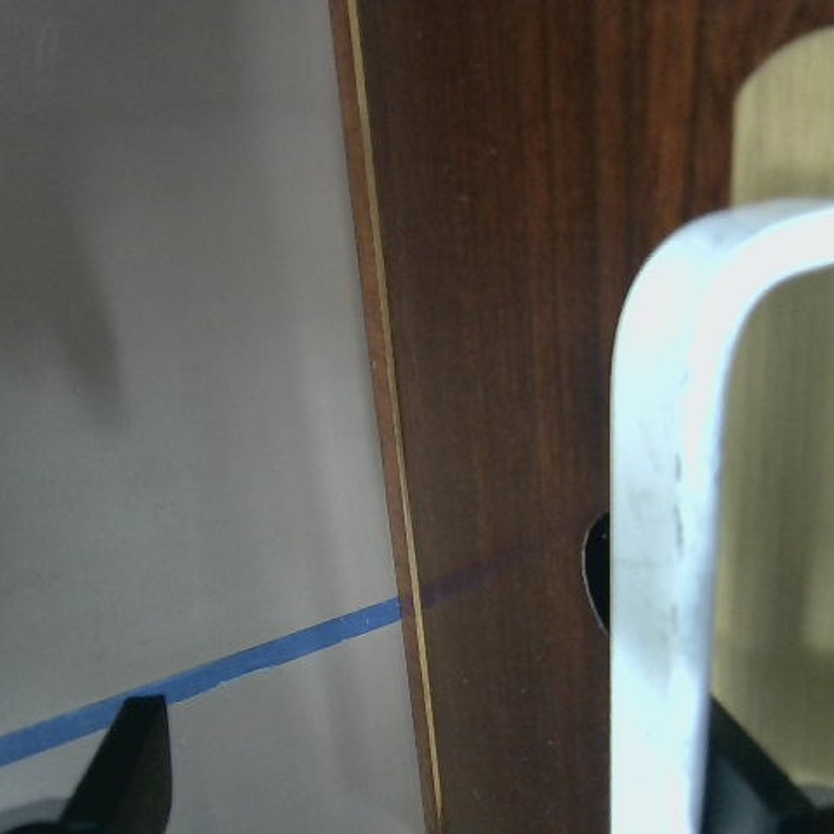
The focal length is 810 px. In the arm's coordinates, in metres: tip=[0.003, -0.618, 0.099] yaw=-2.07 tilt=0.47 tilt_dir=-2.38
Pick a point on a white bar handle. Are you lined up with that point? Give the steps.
White bar handle: pixel (669, 520)
Spot straight below the gripper: (242, 532)
Offset right in the image ≈ 0.012 m
Offset up in the image ≈ 0.055 m
Image right, in the arm's axes = (cos(yaw), sin(yaw)) = (cos(-2.07), sin(-2.07)) = (-0.479, -0.878)
Image up, in the arm's axes = (-sin(yaw), cos(yaw)) = (0.878, -0.479)
Move = offset right × image right + offset up × image up = 0.012 × (-0.479, -0.878) + 0.055 × (0.878, -0.479) = (0.043, -0.037) m
Target = tip + move = (0.003, -0.618) + (0.043, -0.037) = (0.046, -0.655) m
Distance to move = √(0.043² + (-0.037)²) = 0.057 m
Lined up (within 0.02 m)? 0.057 ≥ 0.02, so no
